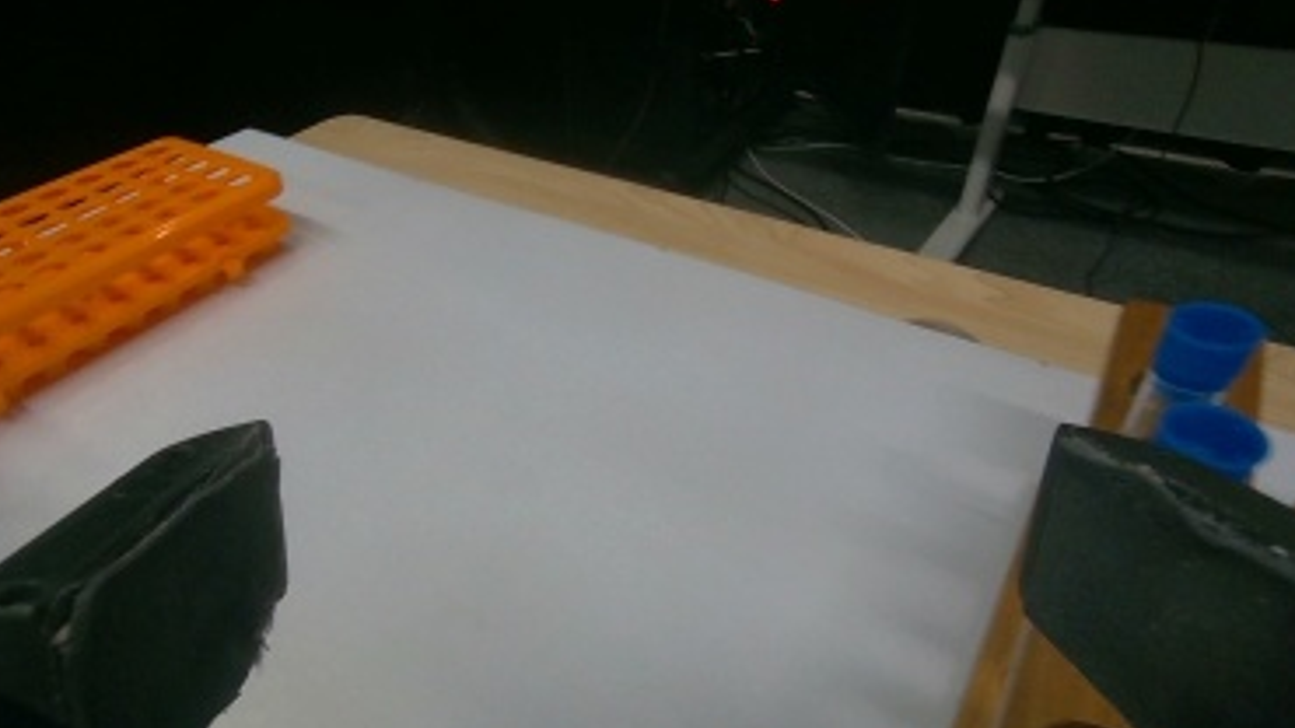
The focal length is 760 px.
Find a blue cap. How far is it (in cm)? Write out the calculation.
Position in the image: (1216, 330)
Opposite edges: (1192, 389), (1226, 304)
Span in pixels = sqrt((1226 - 1192)^2 + (389 - 304)^2) = 92 px
True span: about 2.0 cm
Distance = focal length * true span / span in pixels = 760 * 2.0 / 92 = 16.5 cm
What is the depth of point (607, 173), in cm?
163.7
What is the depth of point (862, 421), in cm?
32.2
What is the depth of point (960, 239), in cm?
152.9
